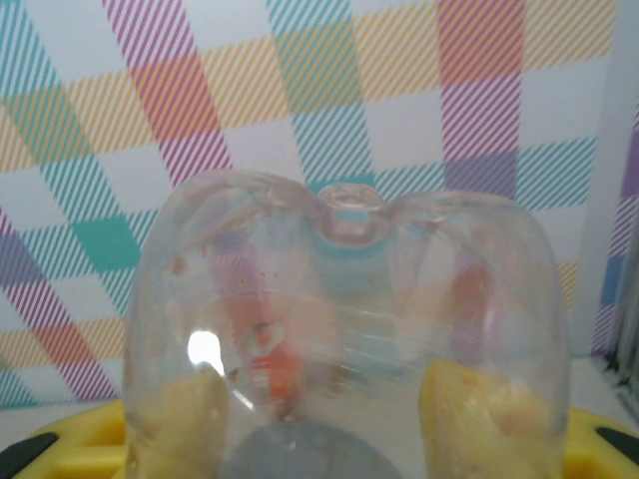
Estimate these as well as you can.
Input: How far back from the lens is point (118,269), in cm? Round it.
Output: 59 cm
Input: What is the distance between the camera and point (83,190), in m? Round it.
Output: 0.53 m
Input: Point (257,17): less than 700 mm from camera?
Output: yes
